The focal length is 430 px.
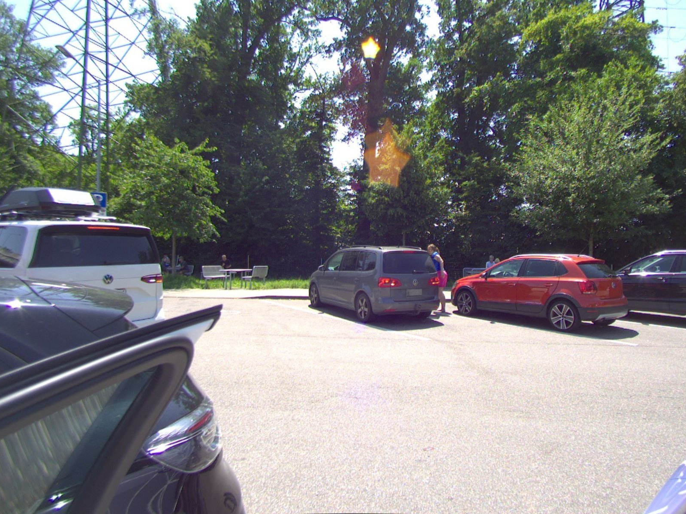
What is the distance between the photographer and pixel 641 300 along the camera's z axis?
9176 millimetres

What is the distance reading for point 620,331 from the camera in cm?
771

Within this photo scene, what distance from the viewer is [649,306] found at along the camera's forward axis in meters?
9.04

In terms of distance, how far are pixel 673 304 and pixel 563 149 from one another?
1063 cm

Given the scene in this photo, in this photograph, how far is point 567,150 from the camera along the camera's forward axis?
1706 cm

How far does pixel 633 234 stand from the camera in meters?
18.9

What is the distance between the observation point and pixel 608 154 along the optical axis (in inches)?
638

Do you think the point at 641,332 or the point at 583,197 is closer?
the point at 641,332

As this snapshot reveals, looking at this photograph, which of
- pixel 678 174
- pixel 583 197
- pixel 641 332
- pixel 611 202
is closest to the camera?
pixel 641 332

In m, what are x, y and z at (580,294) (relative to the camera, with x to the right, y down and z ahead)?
(4.87, 0.69, 7.71)

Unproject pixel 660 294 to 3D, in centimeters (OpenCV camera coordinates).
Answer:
(743, 79, 885)

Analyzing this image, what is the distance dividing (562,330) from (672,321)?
304 cm

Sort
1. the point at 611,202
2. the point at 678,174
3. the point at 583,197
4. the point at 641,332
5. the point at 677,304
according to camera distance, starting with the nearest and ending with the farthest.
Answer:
the point at 641,332
the point at 677,304
the point at 611,202
the point at 583,197
the point at 678,174

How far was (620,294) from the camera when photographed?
792 cm

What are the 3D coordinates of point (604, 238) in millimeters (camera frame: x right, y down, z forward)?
(14258, -909, 20586)

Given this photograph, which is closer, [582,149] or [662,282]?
[662,282]

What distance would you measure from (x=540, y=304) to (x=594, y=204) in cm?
1007

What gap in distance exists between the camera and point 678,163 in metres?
19.1

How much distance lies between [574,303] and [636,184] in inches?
373

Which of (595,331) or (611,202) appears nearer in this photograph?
(595,331)

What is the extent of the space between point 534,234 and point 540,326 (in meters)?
16.6

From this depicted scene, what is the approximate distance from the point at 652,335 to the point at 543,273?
82.8 inches

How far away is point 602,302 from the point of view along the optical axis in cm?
758
